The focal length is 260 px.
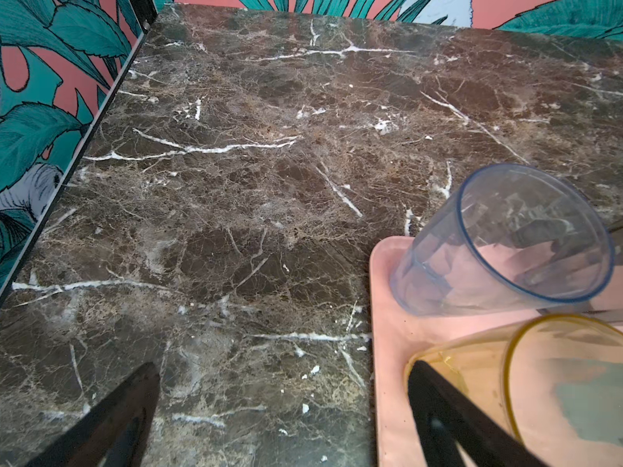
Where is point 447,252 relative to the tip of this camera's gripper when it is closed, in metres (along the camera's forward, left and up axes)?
(0.082, -0.096, 0.037)

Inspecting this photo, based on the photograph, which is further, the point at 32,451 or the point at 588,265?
the point at 32,451

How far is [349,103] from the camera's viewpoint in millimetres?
393

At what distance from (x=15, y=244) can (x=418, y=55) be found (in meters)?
0.65

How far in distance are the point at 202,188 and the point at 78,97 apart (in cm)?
26.6

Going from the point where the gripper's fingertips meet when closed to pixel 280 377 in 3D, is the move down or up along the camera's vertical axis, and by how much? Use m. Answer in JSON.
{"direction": "down", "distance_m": 0.077}

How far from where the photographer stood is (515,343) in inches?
5.50

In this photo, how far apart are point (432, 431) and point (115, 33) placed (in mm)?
639

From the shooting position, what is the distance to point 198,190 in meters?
0.31

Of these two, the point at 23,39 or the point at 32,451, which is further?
the point at 23,39

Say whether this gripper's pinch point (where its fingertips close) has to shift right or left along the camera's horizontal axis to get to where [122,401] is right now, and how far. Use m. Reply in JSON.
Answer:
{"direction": "left", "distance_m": 0.042}

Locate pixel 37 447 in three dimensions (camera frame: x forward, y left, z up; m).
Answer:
(0.202, 0.233, -0.171)

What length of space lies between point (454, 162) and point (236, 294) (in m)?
0.32

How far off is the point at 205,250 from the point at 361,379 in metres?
0.20

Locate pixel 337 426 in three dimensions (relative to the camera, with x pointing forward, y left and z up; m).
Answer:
(0.239, -0.021, -0.157)

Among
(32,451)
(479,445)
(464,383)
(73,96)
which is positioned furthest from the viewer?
(73,96)

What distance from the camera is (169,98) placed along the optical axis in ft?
1.20

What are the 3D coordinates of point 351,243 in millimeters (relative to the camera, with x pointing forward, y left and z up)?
(308, -43, -10)

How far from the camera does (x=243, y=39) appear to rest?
43.1cm

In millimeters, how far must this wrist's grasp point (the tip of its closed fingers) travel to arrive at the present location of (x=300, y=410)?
176

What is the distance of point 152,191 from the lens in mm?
304

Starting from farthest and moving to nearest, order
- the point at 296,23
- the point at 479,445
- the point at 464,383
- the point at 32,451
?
the point at 296,23 > the point at 32,451 > the point at 464,383 > the point at 479,445

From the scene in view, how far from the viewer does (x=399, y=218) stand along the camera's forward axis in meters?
0.33

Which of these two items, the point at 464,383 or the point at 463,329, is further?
the point at 463,329

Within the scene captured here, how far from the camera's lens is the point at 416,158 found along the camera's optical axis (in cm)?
36.6

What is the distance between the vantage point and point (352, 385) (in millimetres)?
253

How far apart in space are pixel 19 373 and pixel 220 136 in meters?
0.32
